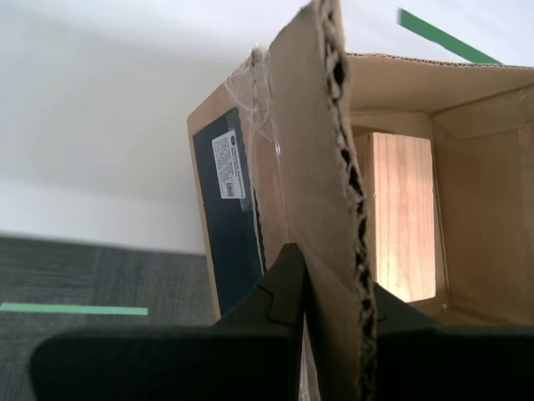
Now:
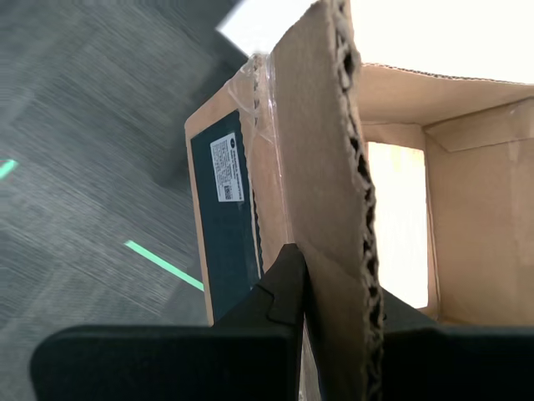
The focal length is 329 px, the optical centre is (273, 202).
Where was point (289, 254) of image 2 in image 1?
on the gripper
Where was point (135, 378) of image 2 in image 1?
on the gripper
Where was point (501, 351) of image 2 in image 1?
on the gripper
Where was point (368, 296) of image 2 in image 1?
on the gripper
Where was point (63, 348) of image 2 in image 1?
on the gripper
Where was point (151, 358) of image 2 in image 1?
on the gripper
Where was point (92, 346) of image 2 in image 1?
on the gripper
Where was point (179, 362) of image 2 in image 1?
on the gripper
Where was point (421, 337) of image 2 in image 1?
on the gripper
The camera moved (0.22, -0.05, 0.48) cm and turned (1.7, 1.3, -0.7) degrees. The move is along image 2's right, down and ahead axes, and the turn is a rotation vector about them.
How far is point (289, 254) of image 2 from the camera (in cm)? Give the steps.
Same point in image 1: it moves with the camera, so can't triangulate
Depth ≈ 9.3 cm
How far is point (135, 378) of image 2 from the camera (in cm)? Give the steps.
Same point in image 1: it moves with the camera, so can't triangulate
Depth ≈ 3.5 cm
